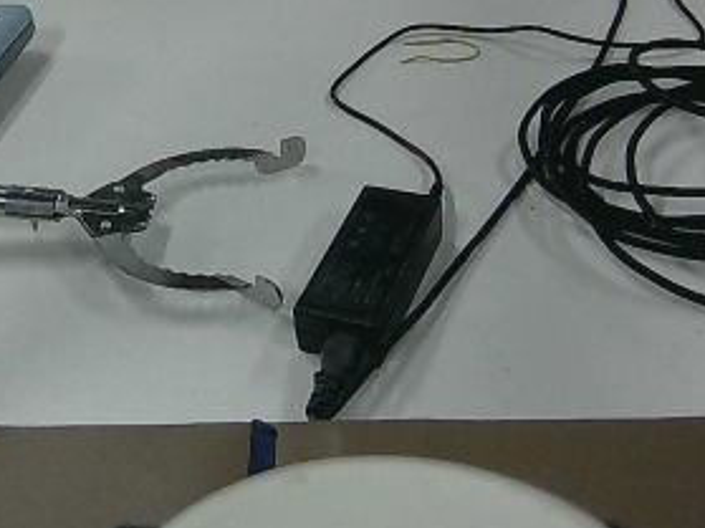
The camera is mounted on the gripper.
- grip width for the power adapter at pixel <360, 291>: 4.8 cm
